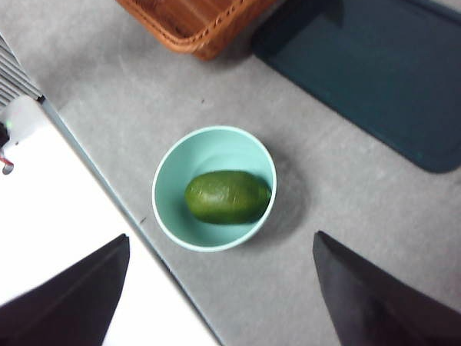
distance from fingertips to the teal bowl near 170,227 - 206 millimetres
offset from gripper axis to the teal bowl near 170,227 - 47 millimetres left, 102 millimetres down
